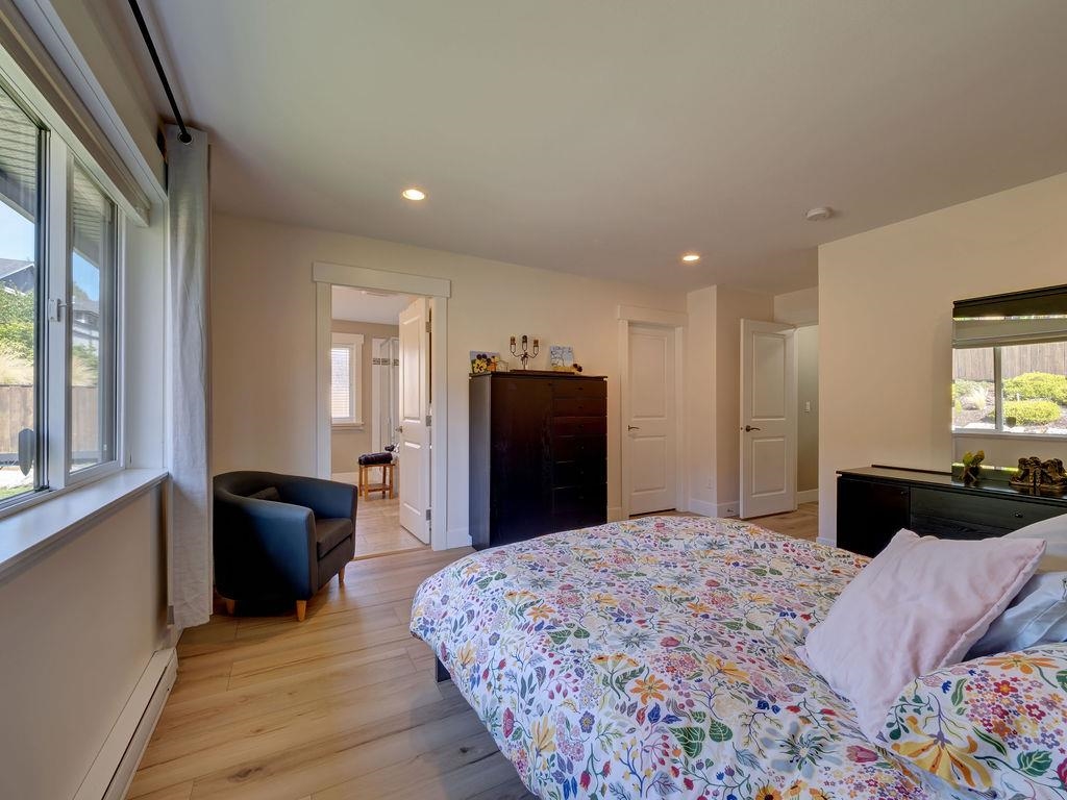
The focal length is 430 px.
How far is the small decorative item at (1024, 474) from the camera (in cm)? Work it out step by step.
Edges: (1010, 479), (1042, 479)
Physical size ~ 17.5 cm
Size in the image = 1042 - 1010 = 32 px
Depth = focal length * physical size / size in the image = 430 * 17.5 / 32 = 235.2 cm
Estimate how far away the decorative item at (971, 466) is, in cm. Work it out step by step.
Edges: (977, 451), (968, 485)
Physical size ~ 20.5 cm
Size in the image = sqrt((977 - 968)**2 + (485 - 451)**2) = 35 px
Depth = focal length * physical size / size in the image = 430 * 20.5 / 35 = 251.9 cm
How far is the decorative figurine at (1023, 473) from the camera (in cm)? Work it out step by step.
Edges: (1025, 457), (1025, 489)
Physical size ~ 18.0 cm
Size in the image = 489 - 457 = 32 px
Depth = focal length * physical size / size in the image = 430 * 18.0 / 32 = 241.9 cm
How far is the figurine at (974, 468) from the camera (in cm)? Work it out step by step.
Edges: (973, 452), (973, 486)
Physical size ~ 19.2 cm
Size in the image = 486 - 452 = 34 px
Depth = focal length * physical size / size in the image = 430 * 19.2 / 34 = 242.8 cm
